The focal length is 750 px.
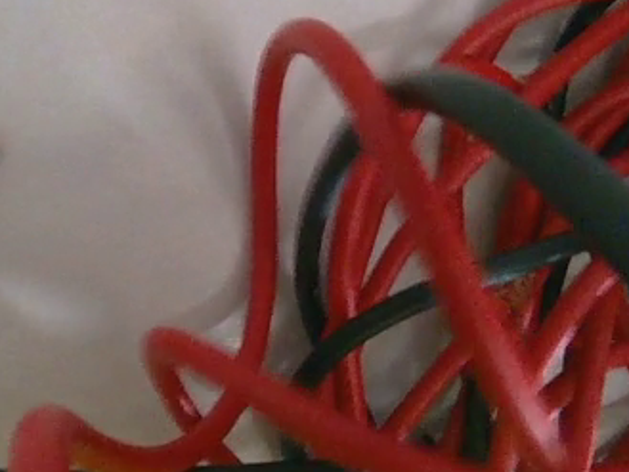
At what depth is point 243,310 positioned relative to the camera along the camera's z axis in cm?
9.8

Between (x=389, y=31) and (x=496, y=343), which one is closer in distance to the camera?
(x=496, y=343)

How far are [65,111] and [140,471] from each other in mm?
41

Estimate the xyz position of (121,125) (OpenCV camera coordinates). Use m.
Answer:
(-0.022, -0.013, 0.086)

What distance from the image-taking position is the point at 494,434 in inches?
4.36

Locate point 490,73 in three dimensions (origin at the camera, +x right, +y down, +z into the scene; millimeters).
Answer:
(22, -21, 101)

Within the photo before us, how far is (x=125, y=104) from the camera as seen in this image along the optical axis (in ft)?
0.279

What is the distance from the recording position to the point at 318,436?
0.078 metres

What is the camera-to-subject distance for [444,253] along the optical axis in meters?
0.068

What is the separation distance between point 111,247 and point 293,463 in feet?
0.109

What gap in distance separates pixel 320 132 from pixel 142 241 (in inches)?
1.05

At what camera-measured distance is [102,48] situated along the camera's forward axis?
0.083m

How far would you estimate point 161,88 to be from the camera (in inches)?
3.41

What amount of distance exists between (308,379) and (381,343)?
0.016 meters

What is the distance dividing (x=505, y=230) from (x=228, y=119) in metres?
0.045

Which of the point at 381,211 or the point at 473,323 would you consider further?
the point at 381,211

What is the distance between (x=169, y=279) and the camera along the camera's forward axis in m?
0.092

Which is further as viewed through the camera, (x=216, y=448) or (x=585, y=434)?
(x=585, y=434)

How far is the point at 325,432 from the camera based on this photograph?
78 mm

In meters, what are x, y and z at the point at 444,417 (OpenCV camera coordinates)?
(0.019, 0.027, 0.117)

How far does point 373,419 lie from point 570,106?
0.053 metres
